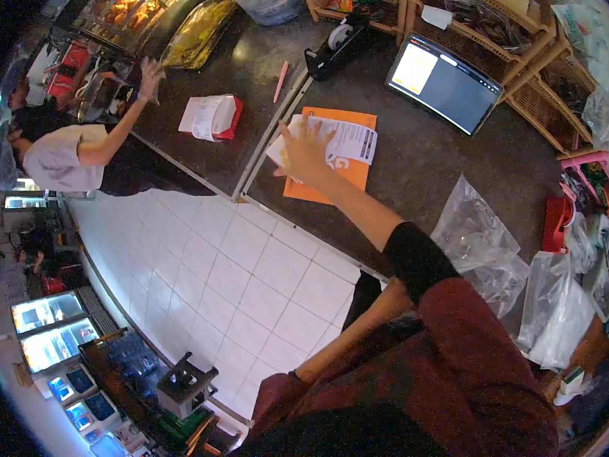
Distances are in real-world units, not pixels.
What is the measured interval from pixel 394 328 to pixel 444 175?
371 millimetres

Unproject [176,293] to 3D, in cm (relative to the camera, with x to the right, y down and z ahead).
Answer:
(-113.8, 56.4, 177.8)

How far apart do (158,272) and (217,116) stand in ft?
6.116

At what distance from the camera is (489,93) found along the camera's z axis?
334mm

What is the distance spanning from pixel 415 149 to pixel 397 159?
0.052 m

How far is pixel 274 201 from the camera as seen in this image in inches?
22.36

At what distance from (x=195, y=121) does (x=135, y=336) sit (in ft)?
9.078

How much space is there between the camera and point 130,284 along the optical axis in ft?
6.612

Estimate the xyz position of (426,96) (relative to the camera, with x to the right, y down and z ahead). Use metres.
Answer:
(0.280, -0.315, 0.432)

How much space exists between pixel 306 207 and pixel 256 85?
0.392m

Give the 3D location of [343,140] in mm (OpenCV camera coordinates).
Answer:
(82, -189, 473)

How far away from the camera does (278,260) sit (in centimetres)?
148.4

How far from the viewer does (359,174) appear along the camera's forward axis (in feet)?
1.557

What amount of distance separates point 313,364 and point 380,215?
276 millimetres

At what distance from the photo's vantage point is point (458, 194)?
0.436 metres

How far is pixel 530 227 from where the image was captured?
1.292 ft

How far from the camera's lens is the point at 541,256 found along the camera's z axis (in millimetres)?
384

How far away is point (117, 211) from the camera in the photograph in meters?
1.857
